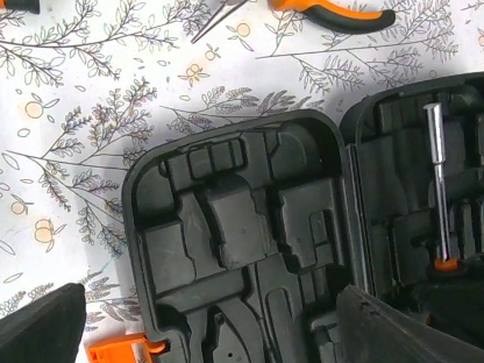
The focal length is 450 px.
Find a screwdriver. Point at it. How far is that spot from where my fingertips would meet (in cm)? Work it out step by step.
Where the fingertips would meet: at (209, 293), depth: about 14.9 cm
Screwdriver: at (446, 264), depth: about 30.7 cm
Ahead = object depth - fingertip depth = 30.7 - 14.9 = 15.8 cm
Right of the fingertips: about 15.7 cm
Down from the fingertips: about 0.1 cm
Distance = sqrt(ahead^2 + right^2 + down^2) = sqrt(15.8^2 + 15.7^2 + 0.1^2) = 22.3 cm
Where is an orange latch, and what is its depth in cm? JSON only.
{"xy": [113, 358], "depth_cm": 27.9}
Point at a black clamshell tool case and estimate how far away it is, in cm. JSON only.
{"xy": [255, 218], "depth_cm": 27.3}
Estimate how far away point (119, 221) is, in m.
0.27
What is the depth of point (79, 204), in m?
0.26
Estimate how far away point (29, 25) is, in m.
0.24
